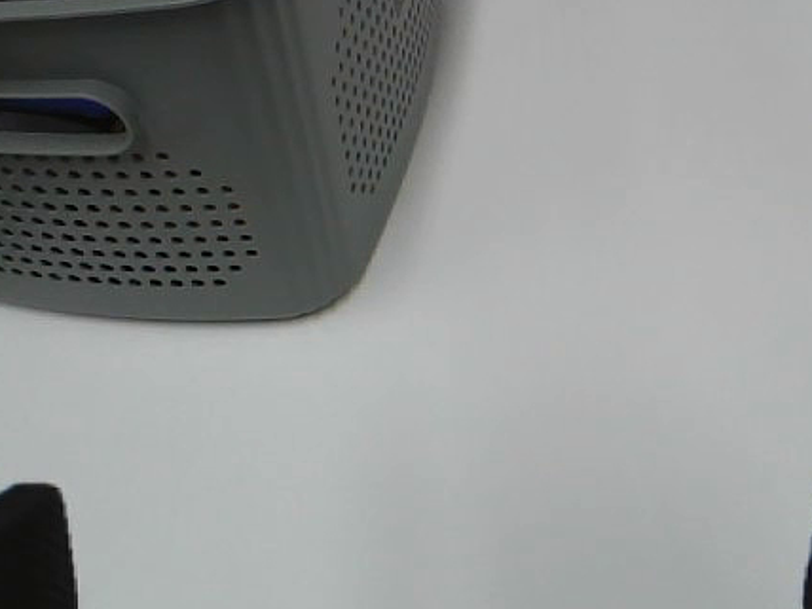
With 20 inches more along my pointing direction, would I still be short of the grey perforated basket located at (219, 209)? Nope
From the jaws, how far left or right is the grey perforated basket located at (219, 209)? Measure in inches. 3.6 inches to the left, approximately.
